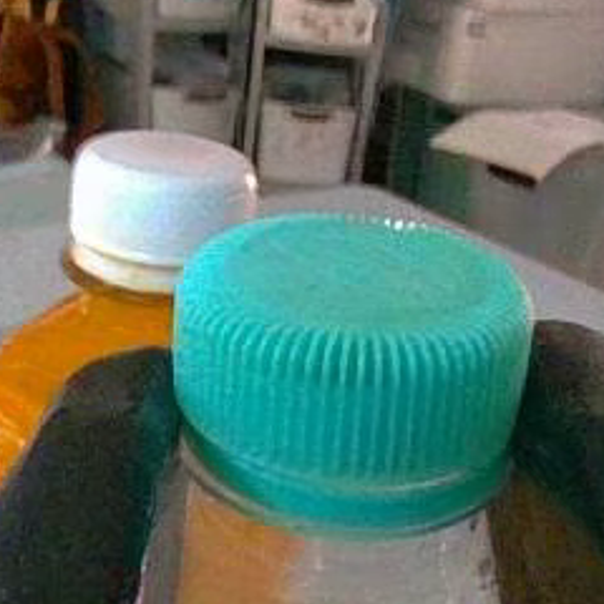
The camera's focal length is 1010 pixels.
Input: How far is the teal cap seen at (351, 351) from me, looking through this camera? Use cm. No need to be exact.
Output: About 8 centimetres from the camera.
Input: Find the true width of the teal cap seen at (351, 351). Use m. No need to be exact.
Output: Close to 0.03 metres.
